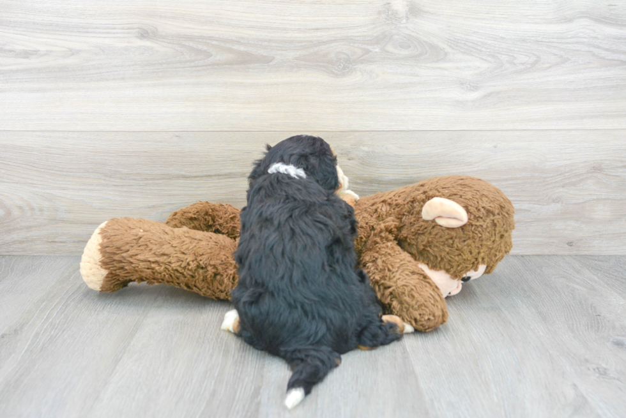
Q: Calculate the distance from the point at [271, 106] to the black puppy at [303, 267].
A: about 0.365 m
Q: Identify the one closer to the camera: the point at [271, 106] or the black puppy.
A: the black puppy
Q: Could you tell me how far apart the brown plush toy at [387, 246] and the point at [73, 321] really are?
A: about 0.447 m
